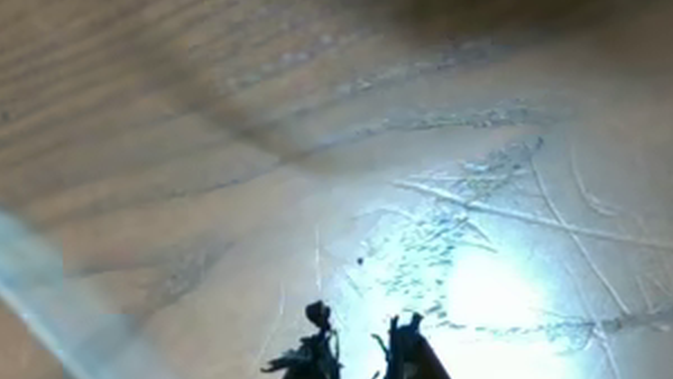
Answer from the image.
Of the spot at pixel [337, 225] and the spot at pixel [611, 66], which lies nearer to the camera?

The spot at pixel [611, 66] is closest.

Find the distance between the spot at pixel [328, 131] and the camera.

164 mm or so.

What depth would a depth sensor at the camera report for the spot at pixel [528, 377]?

Around 172 mm.

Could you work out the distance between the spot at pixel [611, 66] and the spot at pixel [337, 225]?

~69 mm

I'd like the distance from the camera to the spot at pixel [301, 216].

Approximately 172 mm.

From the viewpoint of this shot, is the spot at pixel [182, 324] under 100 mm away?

No

